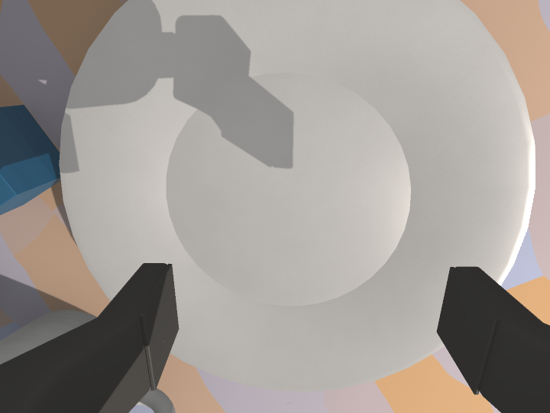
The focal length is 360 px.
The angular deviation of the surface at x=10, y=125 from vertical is 0 degrees.
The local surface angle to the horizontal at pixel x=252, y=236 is 0 degrees.
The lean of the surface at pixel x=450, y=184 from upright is 70 degrees.
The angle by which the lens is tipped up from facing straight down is 21 degrees.
